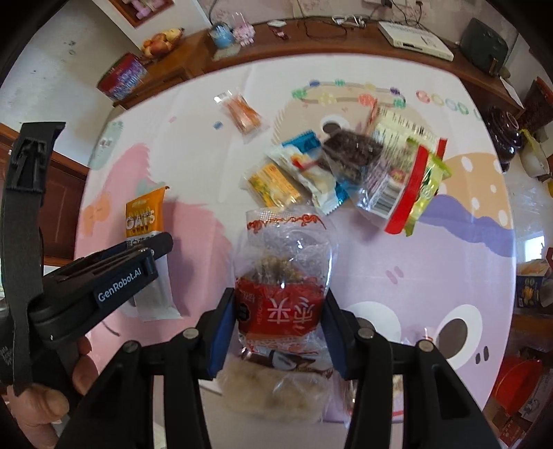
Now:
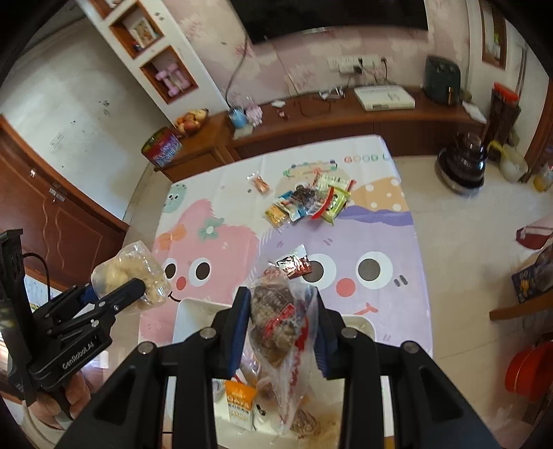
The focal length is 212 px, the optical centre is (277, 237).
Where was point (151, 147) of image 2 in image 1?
[107, 78]
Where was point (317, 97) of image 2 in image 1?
[329, 22]
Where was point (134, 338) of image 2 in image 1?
hidden
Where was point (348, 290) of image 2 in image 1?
hidden
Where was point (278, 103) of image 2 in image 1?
[277, 23]
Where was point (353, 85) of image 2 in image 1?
[377, 18]
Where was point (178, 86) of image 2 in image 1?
[149, 7]
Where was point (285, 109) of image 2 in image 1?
[286, 29]
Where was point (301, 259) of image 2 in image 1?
hidden
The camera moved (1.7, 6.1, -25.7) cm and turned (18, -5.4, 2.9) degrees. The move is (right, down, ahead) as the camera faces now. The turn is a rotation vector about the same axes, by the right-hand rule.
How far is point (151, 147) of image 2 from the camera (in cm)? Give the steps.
Same point in image 1: (107, 78)
Lens distortion: too large to triangulate
Estimated depth ≈ 100.9 cm
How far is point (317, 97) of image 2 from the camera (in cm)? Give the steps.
Same point in image 1: (329, 22)
Lens distortion: too large to triangulate
Estimated depth ≈ 111.8 cm
